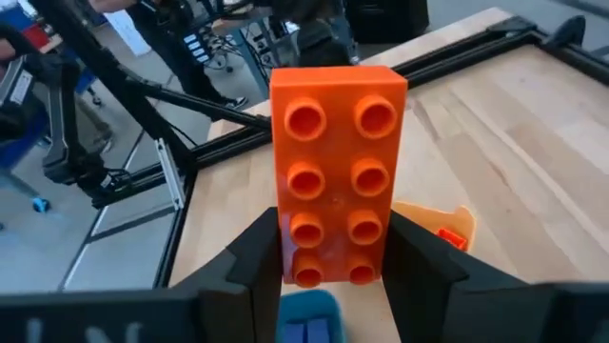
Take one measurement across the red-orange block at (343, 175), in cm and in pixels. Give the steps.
Real span ≈ 3.2 cm
Edges: (275, 179), (395, 172)
Span in pixels = sqrt((395 - 275)^2 + (179 - 172)^2) = 120 px
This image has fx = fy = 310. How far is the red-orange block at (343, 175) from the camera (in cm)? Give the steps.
Depth = focal length * real span / span in pixels = 310 * 3.2 / 120 = 8.3 cm
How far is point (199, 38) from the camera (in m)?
1.790
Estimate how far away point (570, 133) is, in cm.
39.9
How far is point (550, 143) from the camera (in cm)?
40.0
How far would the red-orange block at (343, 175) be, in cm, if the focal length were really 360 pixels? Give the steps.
Depth = focal length * real span / span in pixels = 360 * 3.2 / 120 = 9.6 cm
